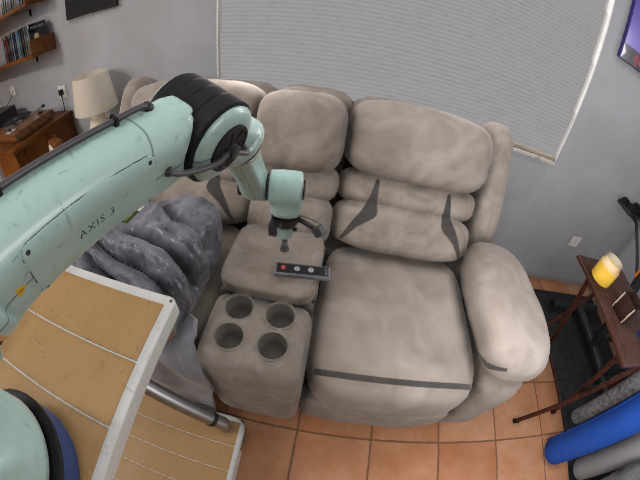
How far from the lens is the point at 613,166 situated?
45.17 inches

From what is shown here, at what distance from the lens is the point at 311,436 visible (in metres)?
1.060

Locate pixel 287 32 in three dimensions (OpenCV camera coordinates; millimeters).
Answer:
(-139, -890, 1106)

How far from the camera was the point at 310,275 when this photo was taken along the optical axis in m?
0.870

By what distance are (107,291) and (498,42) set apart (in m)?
1.527

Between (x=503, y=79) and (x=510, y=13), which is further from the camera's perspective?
(x=503, y=79)

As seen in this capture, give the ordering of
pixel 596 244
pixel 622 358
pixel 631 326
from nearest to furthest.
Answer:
pixel 622 358
pixel 631 326
pixel 596 244

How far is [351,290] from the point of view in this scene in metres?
0.962

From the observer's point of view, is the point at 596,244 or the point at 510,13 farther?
the point at 596,244

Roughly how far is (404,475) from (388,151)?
1.232 meters

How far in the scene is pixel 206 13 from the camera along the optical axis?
103.4cm

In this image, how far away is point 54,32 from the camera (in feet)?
3.376

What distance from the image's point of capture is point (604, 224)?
1.408 meters

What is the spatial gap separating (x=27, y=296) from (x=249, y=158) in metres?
0.337

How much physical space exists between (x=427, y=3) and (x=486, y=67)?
379mm

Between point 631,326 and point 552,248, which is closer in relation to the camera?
point 631,326

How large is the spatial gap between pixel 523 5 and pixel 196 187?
1.549 metres

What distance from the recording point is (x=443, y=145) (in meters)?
0.892

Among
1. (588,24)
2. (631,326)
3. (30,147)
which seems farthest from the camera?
(30,147)

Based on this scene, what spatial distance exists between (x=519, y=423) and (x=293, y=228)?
1434 millimetres

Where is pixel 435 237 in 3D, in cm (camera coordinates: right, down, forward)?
(40.0, -0.9, 101.4)

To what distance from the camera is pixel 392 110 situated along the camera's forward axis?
88.1cm

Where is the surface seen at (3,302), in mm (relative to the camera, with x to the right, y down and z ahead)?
(-211, 42, 124)
